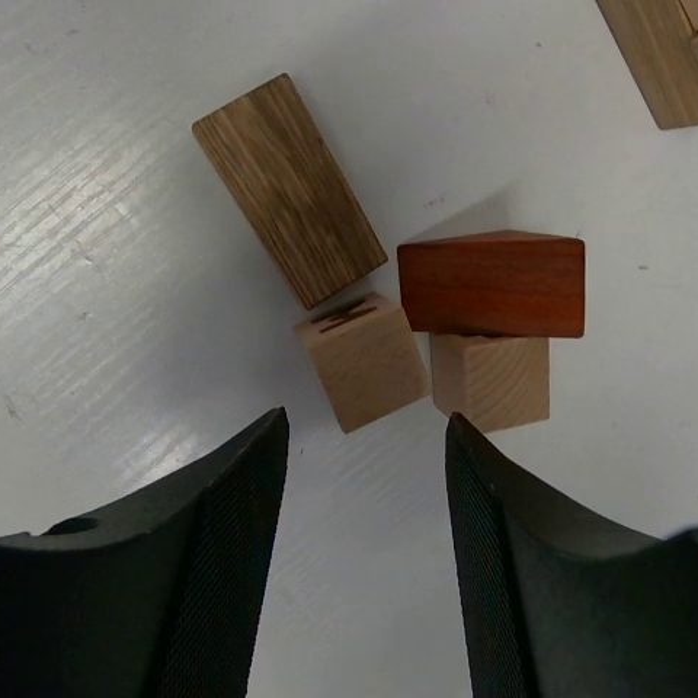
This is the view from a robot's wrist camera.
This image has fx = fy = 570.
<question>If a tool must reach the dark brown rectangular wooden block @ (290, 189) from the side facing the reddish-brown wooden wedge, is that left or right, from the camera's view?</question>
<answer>Right.</answer>
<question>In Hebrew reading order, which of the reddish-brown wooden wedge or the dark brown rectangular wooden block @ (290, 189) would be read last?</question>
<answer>The dark brown rectangular wooden block.</answer>
